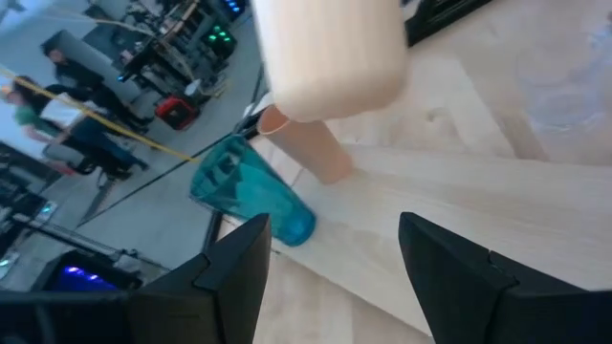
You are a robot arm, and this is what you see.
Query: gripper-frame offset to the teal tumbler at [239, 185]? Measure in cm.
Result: 8.5 cm left, 6.9 cm down, 21.2 cm forward
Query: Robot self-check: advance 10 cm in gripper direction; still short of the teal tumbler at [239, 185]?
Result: yes
